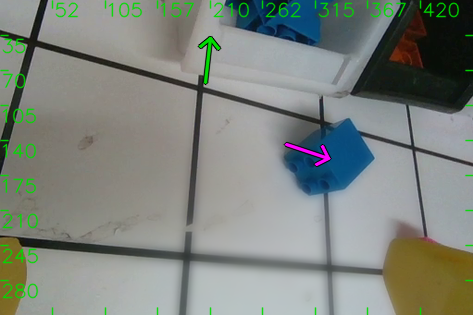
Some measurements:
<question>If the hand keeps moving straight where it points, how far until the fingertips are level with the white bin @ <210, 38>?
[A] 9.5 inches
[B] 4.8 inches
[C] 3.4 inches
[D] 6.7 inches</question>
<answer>B</answer>
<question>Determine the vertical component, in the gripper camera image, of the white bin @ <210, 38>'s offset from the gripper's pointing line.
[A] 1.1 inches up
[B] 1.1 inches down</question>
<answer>A</answer>
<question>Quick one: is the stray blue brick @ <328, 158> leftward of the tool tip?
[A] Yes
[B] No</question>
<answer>B</answer>
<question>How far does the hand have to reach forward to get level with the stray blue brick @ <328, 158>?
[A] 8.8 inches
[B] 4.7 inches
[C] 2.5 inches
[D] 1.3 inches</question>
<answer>B</answer>
